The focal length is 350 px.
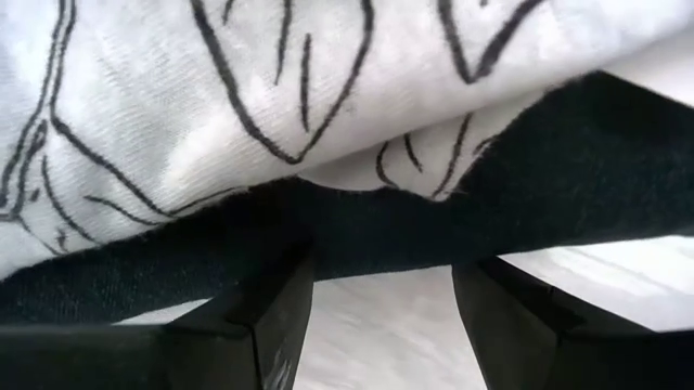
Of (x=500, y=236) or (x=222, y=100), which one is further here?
(x=500, y=236)

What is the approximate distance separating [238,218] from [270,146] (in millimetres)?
38

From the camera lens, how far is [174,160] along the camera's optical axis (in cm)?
6.8

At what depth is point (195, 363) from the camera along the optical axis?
4.0 centimetres

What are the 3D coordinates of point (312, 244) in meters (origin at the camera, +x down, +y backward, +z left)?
(0.013, -0.099, 0.010)

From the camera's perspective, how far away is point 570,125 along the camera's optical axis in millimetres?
93

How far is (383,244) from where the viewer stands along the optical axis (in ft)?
0.333

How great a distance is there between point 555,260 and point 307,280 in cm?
8.6

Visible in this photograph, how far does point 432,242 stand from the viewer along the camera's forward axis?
101 millimetres

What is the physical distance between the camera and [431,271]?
4.80 inches

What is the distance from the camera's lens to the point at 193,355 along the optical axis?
4.0cm

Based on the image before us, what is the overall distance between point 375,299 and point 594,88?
3.61 inches

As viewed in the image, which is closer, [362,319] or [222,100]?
[222,100]

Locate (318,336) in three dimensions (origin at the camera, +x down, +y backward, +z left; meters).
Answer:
(0.050, -0.125, 0.010)

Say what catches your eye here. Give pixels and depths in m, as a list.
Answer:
- leaf-print cloth (272, 99): 0.063 m

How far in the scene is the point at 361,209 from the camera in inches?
3.85

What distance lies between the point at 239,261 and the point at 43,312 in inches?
2.27
